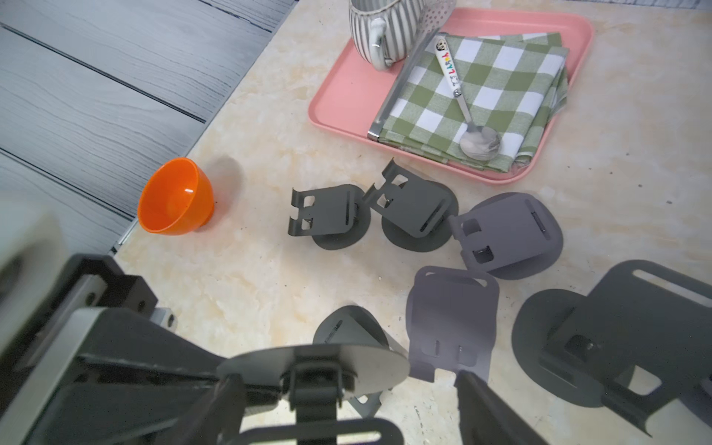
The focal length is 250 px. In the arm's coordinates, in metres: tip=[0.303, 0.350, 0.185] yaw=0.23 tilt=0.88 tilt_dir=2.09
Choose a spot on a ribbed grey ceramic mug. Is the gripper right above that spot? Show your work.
Ribbed grey ceramic mug: pixel (385, 30)
Where the gripper would land: (352, 379)
Offset right in the picture: about 0.007 m
Offset up in the picture: about 0.336 m
Picture right, in the arm's axes = (cos(yaw), sin(yaw)) = (cos(0.23), sin(0.23)) = (0.974, 0.228)
Picture up, in the arm's axes = (-sin(yaw), cos(yaw)) = (-0.228, 0.974)
Move = offset right * picture right + offset up * picture up = 0.007 * (0.974, 0.228) + 0.336 * (-0.228, 0.974) = (-0.070, 0.329) m
Goal = tip + move = (0.303, 0.350) + (-0.070, 0.329) = (0.233, 0.679) m
Distance to move = sqrt((-0.070)^2 + 0.329^2) = 0.336 m
Lined up (within 0.02 m)? 0.336 >= 0.02, so no
